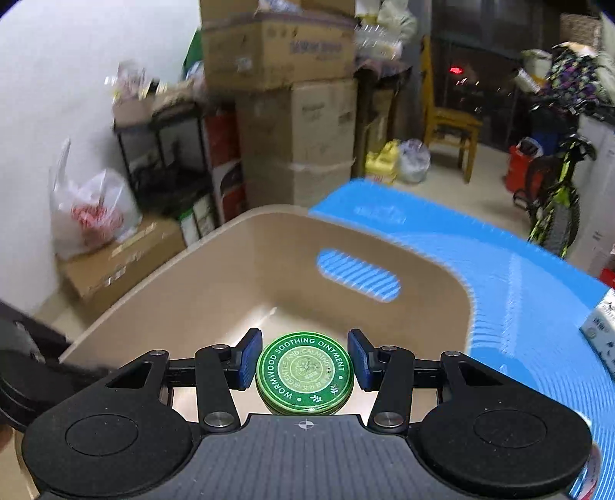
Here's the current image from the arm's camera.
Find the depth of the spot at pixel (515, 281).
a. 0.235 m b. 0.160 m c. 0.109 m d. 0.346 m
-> d
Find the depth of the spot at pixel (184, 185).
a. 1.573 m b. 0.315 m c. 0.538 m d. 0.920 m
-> d
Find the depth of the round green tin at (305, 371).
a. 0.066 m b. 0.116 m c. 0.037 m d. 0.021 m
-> b
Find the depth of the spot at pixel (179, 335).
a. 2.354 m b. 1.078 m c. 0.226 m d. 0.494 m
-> c
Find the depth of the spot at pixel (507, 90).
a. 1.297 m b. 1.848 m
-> b
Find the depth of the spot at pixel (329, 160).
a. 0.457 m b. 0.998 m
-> b
